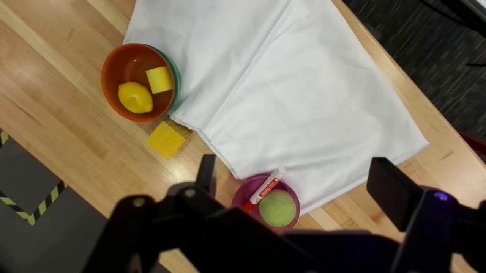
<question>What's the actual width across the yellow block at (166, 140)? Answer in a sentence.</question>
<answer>It measures about 51 millimetres.</answer>
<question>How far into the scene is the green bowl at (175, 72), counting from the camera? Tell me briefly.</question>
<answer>439 millimetres.</answer>
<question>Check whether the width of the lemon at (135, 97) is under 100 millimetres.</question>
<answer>yes</answer>
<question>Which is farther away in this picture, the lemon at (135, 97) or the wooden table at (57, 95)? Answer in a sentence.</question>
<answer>The wooden table is further away.</answer>
